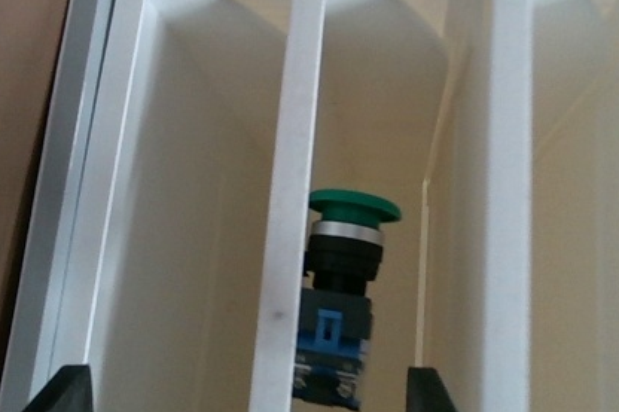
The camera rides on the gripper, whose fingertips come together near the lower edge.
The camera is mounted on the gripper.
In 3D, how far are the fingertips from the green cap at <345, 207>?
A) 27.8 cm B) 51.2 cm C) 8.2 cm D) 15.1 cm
C
